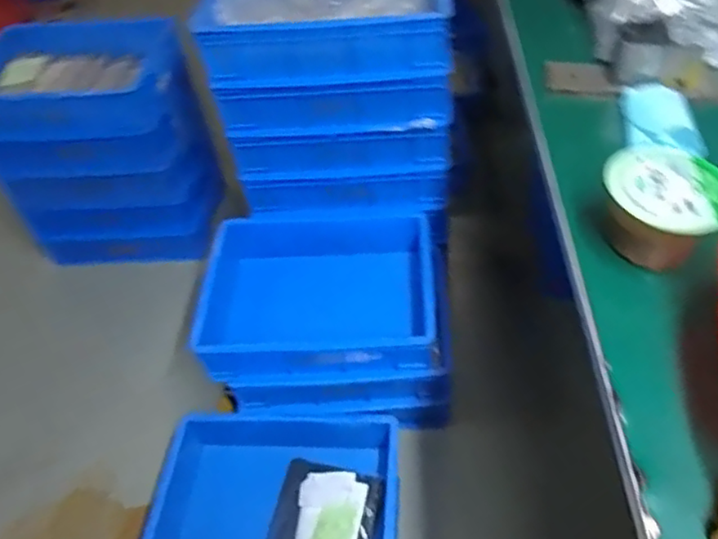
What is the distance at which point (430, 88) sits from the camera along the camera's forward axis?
98.9cm

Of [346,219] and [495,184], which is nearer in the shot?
[346,219]

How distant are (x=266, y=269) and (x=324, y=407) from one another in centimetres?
31.1

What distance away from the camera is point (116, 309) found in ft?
6.119

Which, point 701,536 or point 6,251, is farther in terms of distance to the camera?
point 6,251

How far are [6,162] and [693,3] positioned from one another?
1360 mm

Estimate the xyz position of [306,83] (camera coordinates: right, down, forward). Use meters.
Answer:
(-0.085, -0.308, 0.995)

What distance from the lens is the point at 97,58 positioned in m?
1.431

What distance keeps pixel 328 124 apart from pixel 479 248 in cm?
69.5

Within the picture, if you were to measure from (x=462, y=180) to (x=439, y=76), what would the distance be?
745mm

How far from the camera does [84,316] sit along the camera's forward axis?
1839 mm

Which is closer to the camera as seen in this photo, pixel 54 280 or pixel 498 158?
pixel 498 158

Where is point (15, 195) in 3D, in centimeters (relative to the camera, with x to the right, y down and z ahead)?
(-77.7, -17.4, 144.4)

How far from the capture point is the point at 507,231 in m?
1.562

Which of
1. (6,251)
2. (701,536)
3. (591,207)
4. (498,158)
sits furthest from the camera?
(6,251)

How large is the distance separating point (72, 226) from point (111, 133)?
1.009ft

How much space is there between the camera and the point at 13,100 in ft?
4.131

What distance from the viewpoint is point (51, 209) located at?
1.470 metres

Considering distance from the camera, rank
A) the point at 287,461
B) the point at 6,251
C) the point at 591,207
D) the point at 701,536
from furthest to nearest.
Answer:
the point at 6,251, the point at 287,461, the point at 591,207, the point at 701,536

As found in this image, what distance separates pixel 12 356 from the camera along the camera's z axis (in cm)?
178.5

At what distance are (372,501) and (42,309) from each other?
1.175 m

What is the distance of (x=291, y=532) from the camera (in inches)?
43.65

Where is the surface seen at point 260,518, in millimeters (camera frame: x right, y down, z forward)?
(-165, 424, 1127)
